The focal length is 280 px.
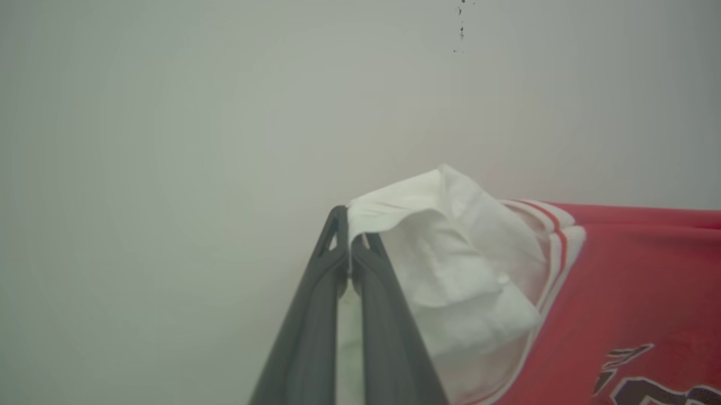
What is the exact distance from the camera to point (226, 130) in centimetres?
27.8

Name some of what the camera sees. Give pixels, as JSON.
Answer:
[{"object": "garment", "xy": [631, 293]}]
